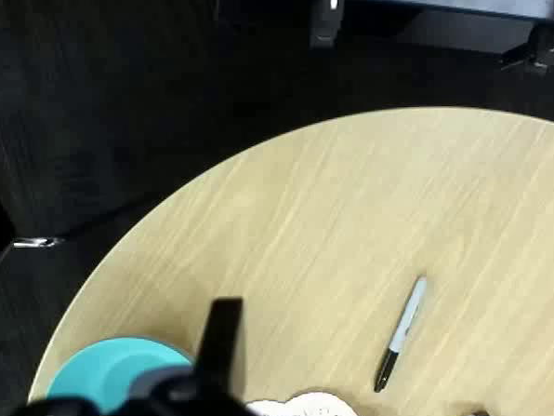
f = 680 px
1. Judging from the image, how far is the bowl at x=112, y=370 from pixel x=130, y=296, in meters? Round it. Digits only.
0.08
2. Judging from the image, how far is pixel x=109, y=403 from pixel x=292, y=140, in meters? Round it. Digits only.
0.34
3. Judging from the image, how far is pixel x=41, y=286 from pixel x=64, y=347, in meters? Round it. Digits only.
0.79
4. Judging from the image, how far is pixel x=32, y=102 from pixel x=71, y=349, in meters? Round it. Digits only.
0.83
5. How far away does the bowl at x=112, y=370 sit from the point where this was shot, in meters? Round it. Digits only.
0.71
